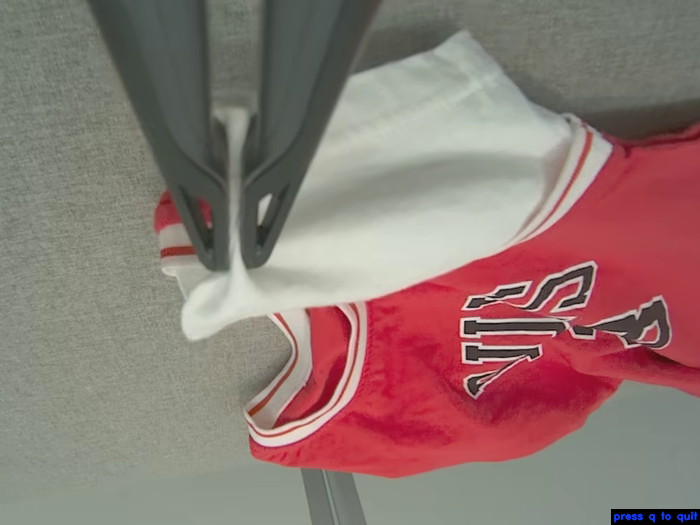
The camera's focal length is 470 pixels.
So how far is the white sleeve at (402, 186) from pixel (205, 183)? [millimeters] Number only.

67

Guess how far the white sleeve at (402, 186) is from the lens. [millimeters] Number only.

132

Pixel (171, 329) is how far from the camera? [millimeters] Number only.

226

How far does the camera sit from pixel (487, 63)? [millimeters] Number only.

150

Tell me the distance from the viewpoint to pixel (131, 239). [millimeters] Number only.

182

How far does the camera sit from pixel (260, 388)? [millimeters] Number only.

285

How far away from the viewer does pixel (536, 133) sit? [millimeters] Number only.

155

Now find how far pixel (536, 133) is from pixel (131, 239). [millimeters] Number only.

149

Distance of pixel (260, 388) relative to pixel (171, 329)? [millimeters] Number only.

82

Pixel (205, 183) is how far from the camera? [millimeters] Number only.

76

